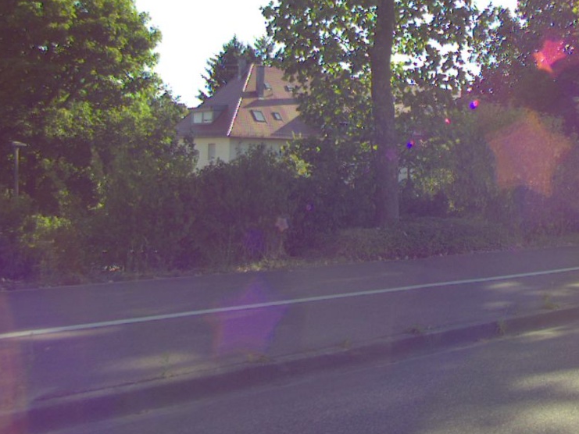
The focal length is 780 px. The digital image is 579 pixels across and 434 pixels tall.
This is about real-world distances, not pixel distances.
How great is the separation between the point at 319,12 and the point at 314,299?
18.7 feet

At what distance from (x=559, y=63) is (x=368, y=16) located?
954 inches

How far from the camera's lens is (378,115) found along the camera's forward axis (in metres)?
12.7

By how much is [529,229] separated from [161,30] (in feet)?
63.2

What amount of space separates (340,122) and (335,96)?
1046 mm

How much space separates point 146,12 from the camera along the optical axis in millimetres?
30772

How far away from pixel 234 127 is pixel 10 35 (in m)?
32.9

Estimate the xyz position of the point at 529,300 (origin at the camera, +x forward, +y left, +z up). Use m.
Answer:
(8.33, -2.60, -0.87)

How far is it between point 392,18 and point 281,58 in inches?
86.7

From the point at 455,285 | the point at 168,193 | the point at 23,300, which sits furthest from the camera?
the point at 168,193

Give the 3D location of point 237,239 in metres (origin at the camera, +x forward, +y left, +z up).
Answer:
(10.95, 0.71, -0.29)

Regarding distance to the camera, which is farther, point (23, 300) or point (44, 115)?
point (44, 115)

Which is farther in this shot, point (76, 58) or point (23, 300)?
point (76, 58)

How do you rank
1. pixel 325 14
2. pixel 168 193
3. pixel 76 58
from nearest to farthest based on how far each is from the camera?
pixel 168 193 → pixel 325 14 → pixel 76 58

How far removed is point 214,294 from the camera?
8079 millimetres

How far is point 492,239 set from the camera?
13388mm

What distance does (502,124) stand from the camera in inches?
601

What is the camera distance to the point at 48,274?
29.5ft

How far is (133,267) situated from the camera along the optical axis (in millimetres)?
10882

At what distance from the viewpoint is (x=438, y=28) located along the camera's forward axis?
13574 mm

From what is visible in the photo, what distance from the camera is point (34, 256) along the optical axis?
9711 mm

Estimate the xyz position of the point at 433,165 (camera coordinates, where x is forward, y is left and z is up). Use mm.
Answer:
(13734, -2570, 898)
